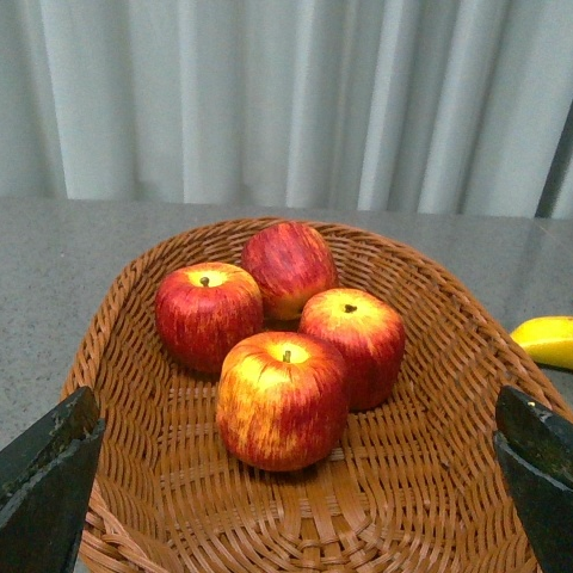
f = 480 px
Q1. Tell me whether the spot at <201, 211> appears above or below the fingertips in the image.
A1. In the image, the spot at <201, 211> is above the fingertips.

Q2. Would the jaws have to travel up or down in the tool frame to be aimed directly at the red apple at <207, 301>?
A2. For pointing at the red apple at <207, 301>, the required vertical shift in the gripper frame is down.

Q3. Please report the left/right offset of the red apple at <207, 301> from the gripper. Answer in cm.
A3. Roughly 3.2 cm to the left for the red apple at <207, 301>.

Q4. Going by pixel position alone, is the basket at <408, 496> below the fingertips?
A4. Yes.

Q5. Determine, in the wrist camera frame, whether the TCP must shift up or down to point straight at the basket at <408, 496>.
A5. In the picture, down.

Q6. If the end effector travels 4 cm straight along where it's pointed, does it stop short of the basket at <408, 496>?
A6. yes

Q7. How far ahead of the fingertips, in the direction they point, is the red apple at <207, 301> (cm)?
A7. Close to 17.3 cm.

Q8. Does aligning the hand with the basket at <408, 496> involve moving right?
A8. yes

